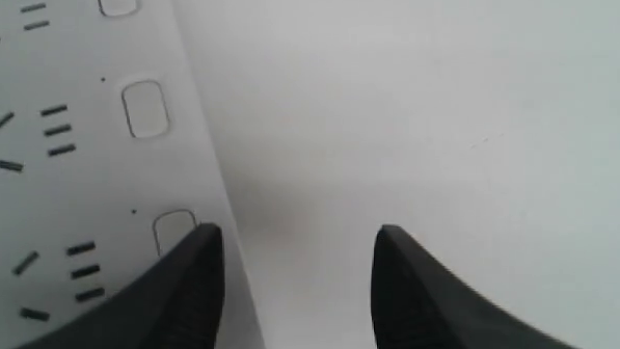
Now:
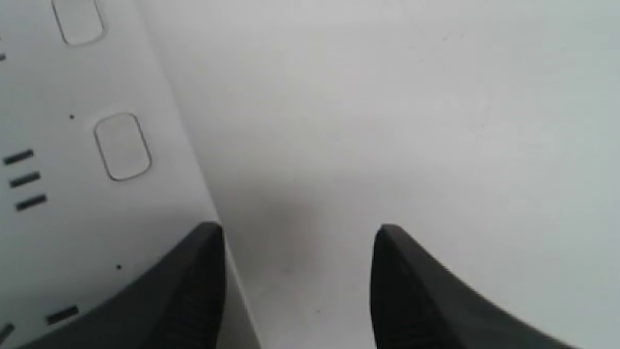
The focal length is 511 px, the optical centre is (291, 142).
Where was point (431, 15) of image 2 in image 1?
[474, 123]
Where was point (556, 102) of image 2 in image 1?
[592, 219]
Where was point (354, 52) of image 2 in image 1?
[398, 155]
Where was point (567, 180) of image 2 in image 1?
[601, 299]
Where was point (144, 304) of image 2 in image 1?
on the gripper
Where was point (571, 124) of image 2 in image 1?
[607, 242]
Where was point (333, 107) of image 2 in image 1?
[375, 209]
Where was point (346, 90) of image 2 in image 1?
[388, 193]
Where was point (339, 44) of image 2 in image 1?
[383, 146]
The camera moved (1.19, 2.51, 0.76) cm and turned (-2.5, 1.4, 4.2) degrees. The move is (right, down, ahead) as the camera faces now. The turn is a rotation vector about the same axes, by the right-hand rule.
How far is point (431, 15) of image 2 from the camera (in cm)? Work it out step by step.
Match in image 1: (474, 123)
Lens distortion: small
With the camera's turn undone = (474, 123) rotated by (2.5, -1.4, -4.2) degrees = (458, 88)
Parallax in y = 88 - 15 = 73 px
Pixels from centre = 88 - 142 = -54 px
Depth = (focal length * move down - pixels from centre * move ahead) / parallax = (511 * 2.51 - (-54) * 0.76) / 73 = (1282.61 - (-41.04)) / 73 = 1323.65 / 73 = 18.1 cm
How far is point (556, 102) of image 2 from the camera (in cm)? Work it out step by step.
Match in image 1: (592, 219)
Lens distortion: small
With the camera's turn undone = (592, 219) rotated by (2.5, -1.4, -4.2) degrees = (578, 174)
Parallax in y = 174 - 102 = 72 px
Pixels from centre = 174 - 142 = 32 px
Depth = (focal length * move down - pixels from centre * move ahead) / parallax = (511 * 2.51 - 32 * 0.76) / 72 = (1282.61 - 24.32) / 72 = 1258.29 / 72 = 17.5 cm
